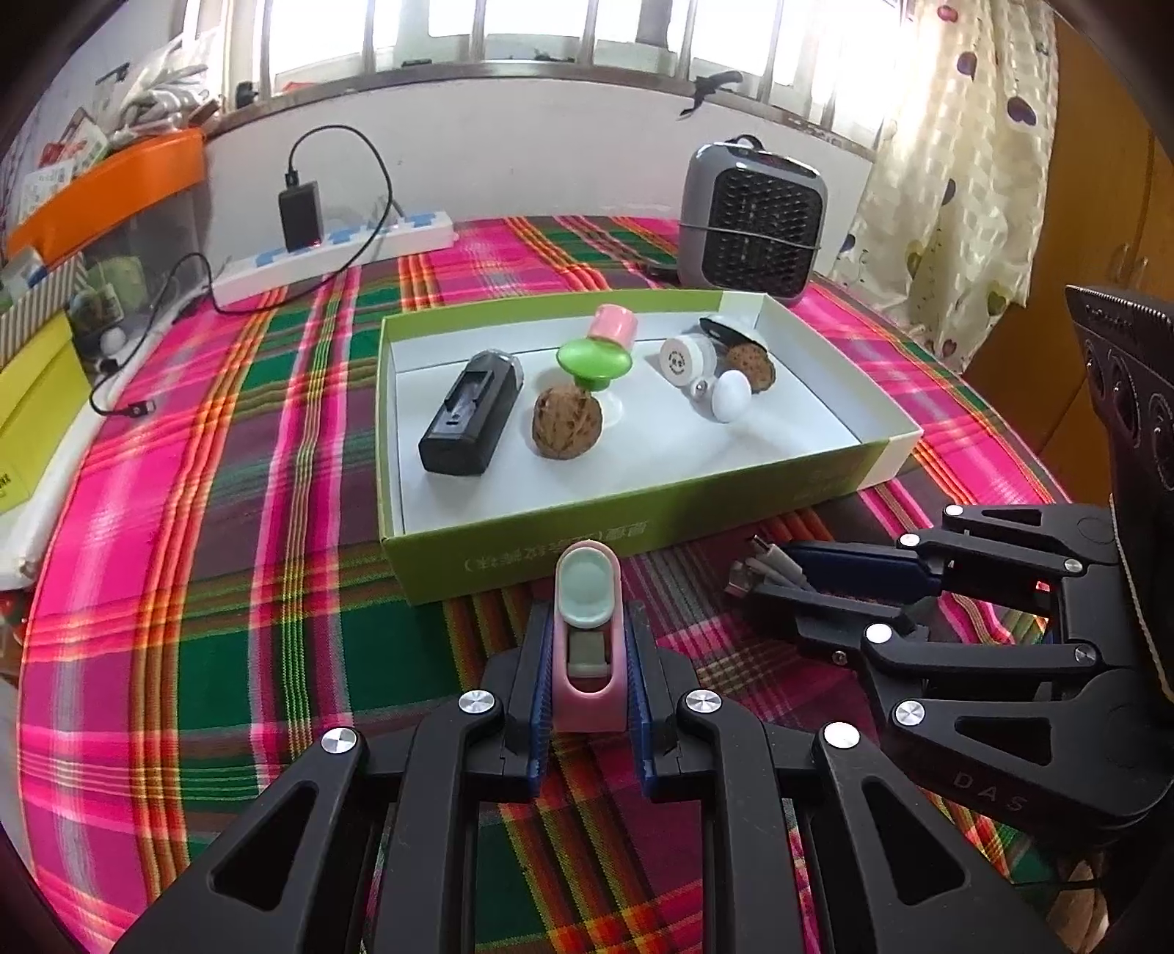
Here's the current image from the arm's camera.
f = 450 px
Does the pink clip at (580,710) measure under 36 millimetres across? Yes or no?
Yes
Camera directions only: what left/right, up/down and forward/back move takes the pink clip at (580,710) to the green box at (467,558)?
Left 33 millimetres, then up 31 millimetres, then forward 31 millimetres
